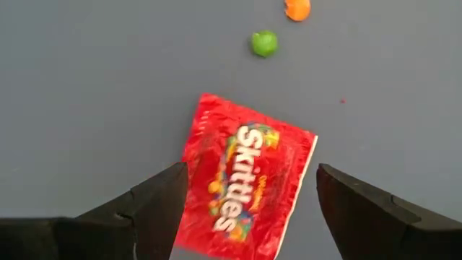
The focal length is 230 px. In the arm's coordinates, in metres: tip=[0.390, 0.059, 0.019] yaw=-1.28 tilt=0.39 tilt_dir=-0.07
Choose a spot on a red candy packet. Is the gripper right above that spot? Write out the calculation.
Red candy packet: pixel (249, 152)
Going straight down, the gripper lands at: (247, 165)
Error right in the image ≈ 0.001 m
Error up in the image ≈ 0.007 m
Image right, in the arm's axes = (cos(yaw), sin(yaw)) = (cos(-1.28), sin(-1.28)) = (0.287, -0.958)
Image up, in the arm's axes = (-sin(yaw), cos(yaw)) = (0.958, 0.287)
Move = error right × image right + error up × image up = 0.001 × (0.287, -0.958) + 0.007 × (0.958, 0.287) = (0.007, 0.001) m
Target = tip + move = (0.390, 0.059) + (0.007, 0.001) = (0.397, 0.060) m
Length of the move = √(0.007² + 0.001²) = 0.007 m
Lined up (within 0.02 m)? 0.007 < 0.02, so yes
